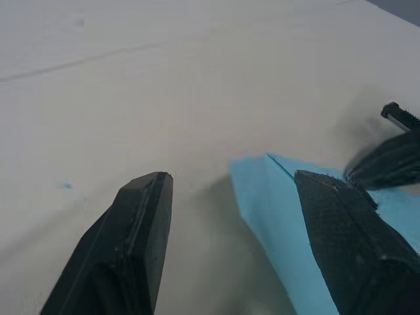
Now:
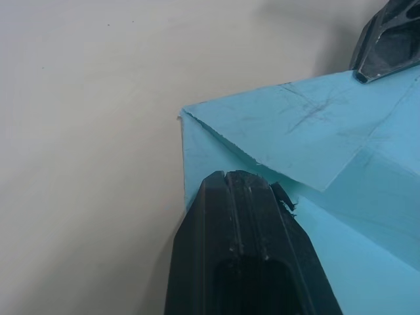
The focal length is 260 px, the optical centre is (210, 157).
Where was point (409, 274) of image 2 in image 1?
out of view
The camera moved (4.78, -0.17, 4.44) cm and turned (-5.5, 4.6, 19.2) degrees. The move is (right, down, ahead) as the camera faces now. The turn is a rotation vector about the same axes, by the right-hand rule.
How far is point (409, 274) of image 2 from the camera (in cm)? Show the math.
Match in image 1: out of view, so can't triangulate
Estimated depth ≈ 8.7 cm
